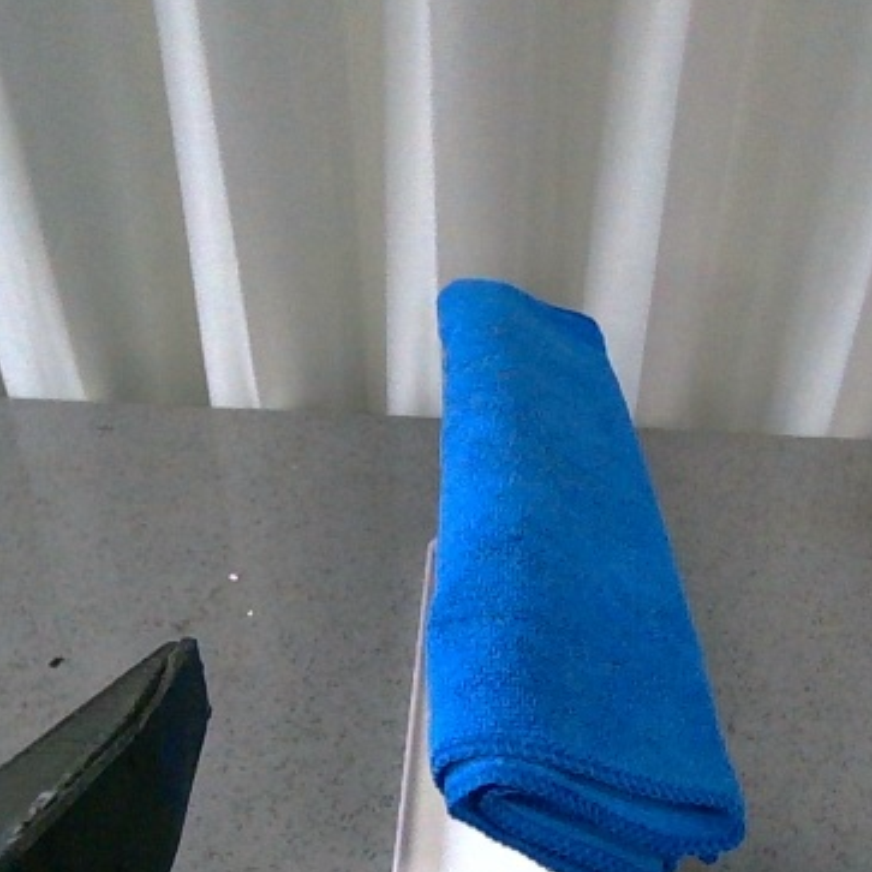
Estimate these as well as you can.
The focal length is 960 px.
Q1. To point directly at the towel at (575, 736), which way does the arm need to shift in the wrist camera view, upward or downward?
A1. Down

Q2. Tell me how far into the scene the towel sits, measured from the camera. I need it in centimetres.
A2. 29.7 centimetres

